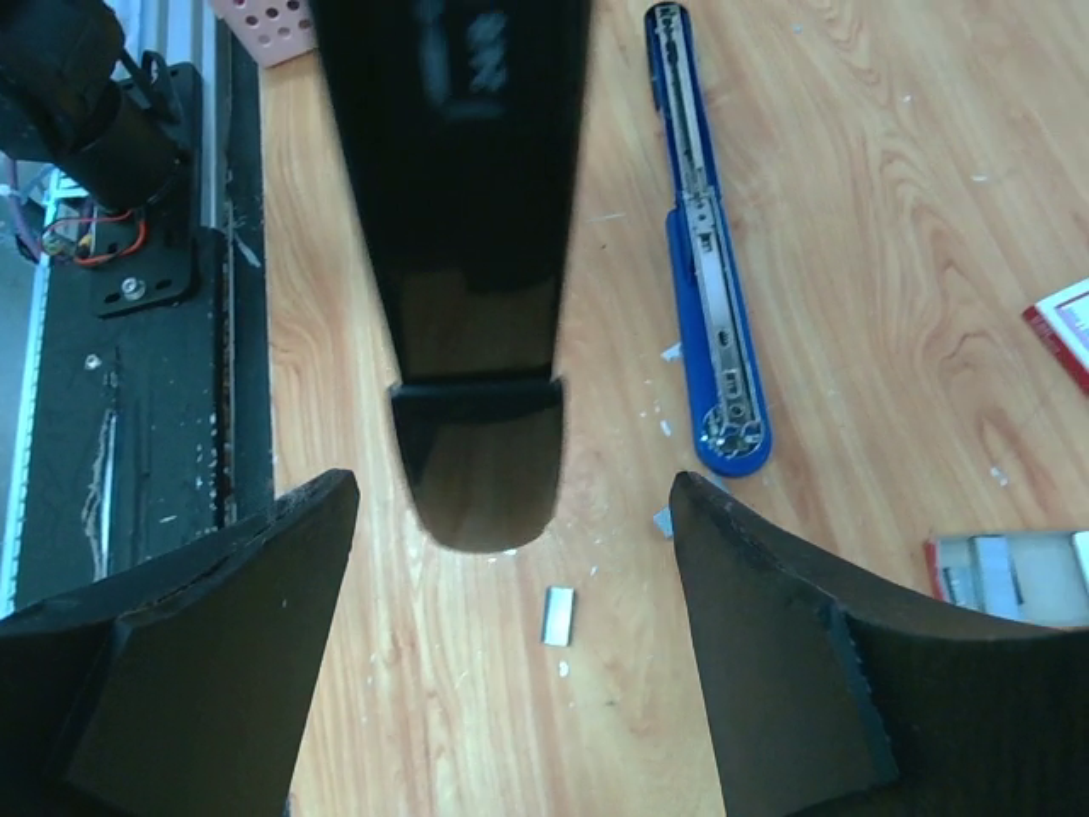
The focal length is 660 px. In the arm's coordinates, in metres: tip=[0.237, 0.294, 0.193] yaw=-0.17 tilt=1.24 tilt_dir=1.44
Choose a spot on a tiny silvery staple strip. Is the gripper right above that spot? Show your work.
Tiny silvery staple strip: pixel (562, 596)
Spot straight below the gripper: (511, 491)
Offset right in the image: about -0.007 m, ignoring height (the point only appears right of the landing spot because of the viewpoint)
Offset up in the image: about -0.006 m
Image right, in the arm's axes = (cos(yaw), sin(yaw)) = (cos(-0.17), sin(-0.17)) = (0.986, -0.169)
Image up, in the arm's axes = (-sin(yaw), cos(yaw)) = (0.169, 0.986)
Move = offset right * image right + offset up * image up = -0.007 * (0.986, -0.169) + (-0.006) * (0.169, 0.986) = (-0.008, -0.005) m
New position = tip + move = (0.237, 0.294) + (-0.008, -0.005) = (0.229, 0.289) m
Distance to move = sqrt((-0.008)^2 + (-0.005)^2) = 0.009 m
Lined up (within 0.02 m)? 0.009 < 0.02, so yes
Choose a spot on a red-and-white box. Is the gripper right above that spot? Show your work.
Red-and-white box: pixel (1057, 319)
Spot straight below the gripper: (511, 491)
Offset right in the image: about 0.232 m
Offset up in the image: about 0.114 m
Image right, in the arm's axes = (cos(yaw), sin(yaw)) = (cos(-0.17), sin(-0.17)) = (0.986, -0.169)
Image up, in the arm's axes = (-sin(yaw), cos(yaw)) = (0.169, 0.986)
Move = offset right * image right + offset up * image up = 0.232 * (0.986, -0.169) + 0.114 * (0.169, 0.986) = (0.248, 0.073) m
New position = tip + move = (0.237, 0.294) + (0.248, 0.073) = (0.485, 0.367) m
Distance to move = sqrt(0.248^2 + 0.073^2) = 0.259 m
Lined up (within 0.02 m)? 0.259 >= 0.02, so no
